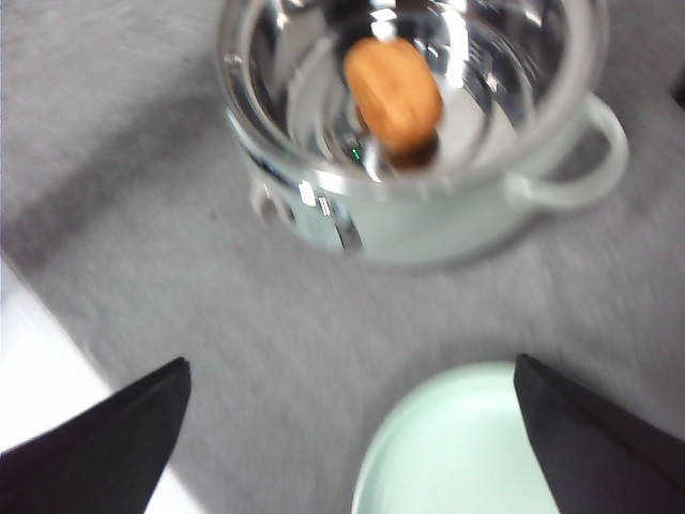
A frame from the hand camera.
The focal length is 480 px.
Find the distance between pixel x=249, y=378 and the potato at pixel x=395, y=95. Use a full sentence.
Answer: A string stretched from pixel x=249, y=378 to the potato at pixel x=395, y=95 would measure 234mm.
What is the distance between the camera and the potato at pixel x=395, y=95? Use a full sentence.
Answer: From the viewpoint of this photo, the potato at pixel x=395, y=95 is 328mm away.
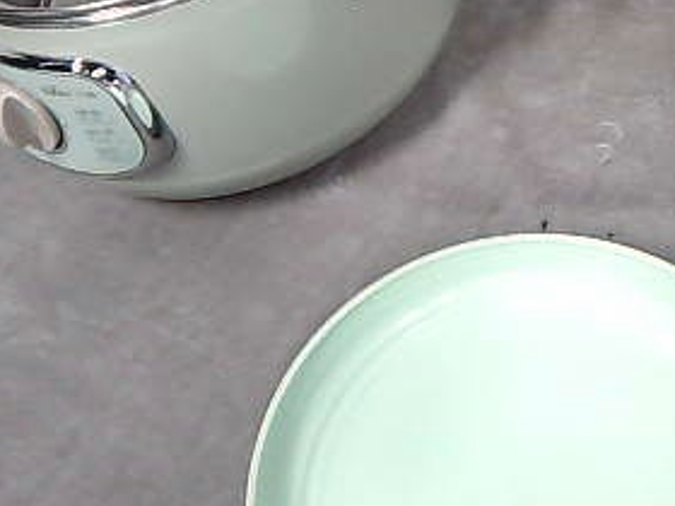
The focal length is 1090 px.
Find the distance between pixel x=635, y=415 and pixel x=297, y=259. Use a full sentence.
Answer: A string stretched from pixel x=635, y=415 to pixel x=297, y=259 would measure 166mm.
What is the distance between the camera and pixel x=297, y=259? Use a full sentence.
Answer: From the viewpoint of this photo, pixel x=297, y=259 is 495mm away.
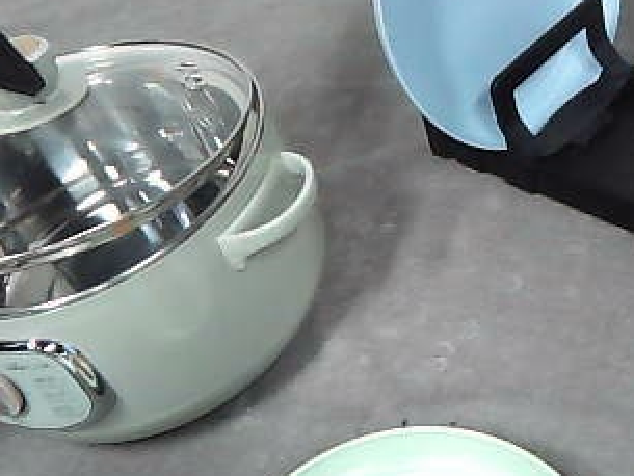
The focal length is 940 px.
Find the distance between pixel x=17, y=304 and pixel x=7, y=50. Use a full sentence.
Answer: A string stretched from pixel x=17, y=304 to pixel x=7, y=50 would measure 141mm.
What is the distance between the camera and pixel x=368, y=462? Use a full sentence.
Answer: From the viewpoint of this photo, pixel x=368, y=462 is 496mm away.
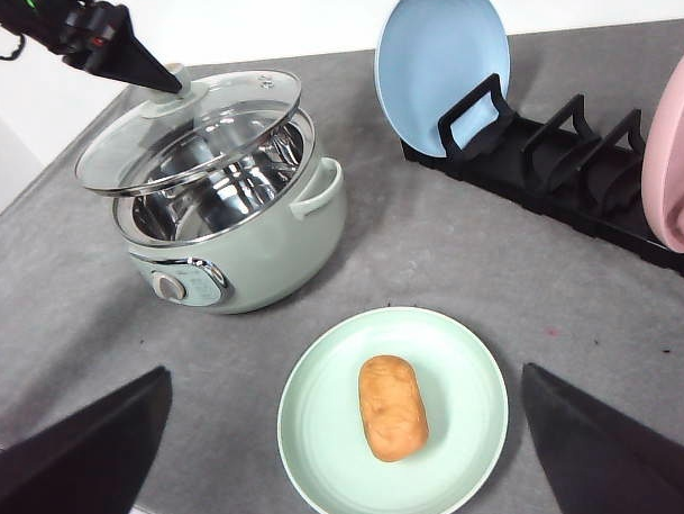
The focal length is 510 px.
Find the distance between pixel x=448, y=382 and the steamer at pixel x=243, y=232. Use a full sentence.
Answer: A string stretched from pixel x=448, y=382 to the steamer at pixel x=243, y=232 would measure 235mm.
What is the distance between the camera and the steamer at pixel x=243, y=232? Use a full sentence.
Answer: From the viewpoint of this photo, the steamer at pixel x=243, y=232 is 482mm away.
